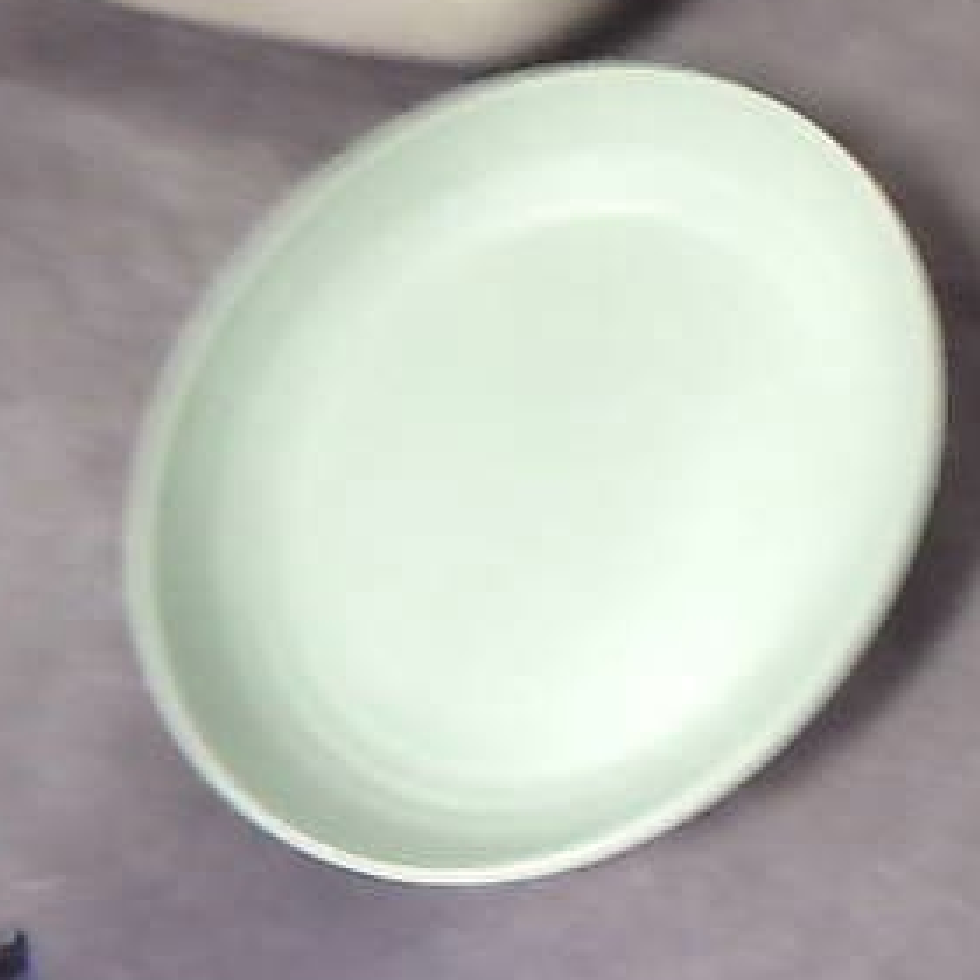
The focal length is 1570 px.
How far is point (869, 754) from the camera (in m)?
0.330
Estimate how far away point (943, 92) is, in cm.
36.5
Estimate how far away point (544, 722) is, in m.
0.358
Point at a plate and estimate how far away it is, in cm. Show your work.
Location: (537, 467)
Endpoints: (217, 790), (853, 154)
Span in the image = sqrt((853 - 217)^2 + (790 - 154)^2) = 899 px
Actual span: about 19.9 cm
Depth = focal length * actual span / span in the image = 1570 * 19.9 / 899 = 34.8 cm
